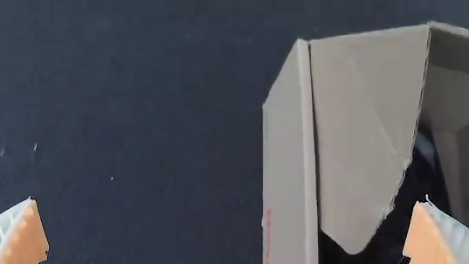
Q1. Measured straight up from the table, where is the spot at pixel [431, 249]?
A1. approximately 201 mm

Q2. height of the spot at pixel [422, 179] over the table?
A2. approximately 25 mm

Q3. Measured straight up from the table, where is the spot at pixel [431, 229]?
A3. approximately 201 mm

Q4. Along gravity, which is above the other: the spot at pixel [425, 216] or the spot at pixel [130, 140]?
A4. the spot at pixel [425, 216]

